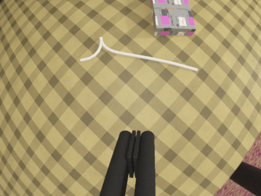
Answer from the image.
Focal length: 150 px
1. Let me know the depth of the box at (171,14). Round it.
About 26 cm
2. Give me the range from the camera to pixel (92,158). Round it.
About 27 cm
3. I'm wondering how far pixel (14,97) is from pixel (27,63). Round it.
About 9 cm
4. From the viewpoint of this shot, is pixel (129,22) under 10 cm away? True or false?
False
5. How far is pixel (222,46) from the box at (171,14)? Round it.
About 14 cm
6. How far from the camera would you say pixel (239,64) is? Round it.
About 28 cm
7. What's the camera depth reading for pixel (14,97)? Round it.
About 29 cm
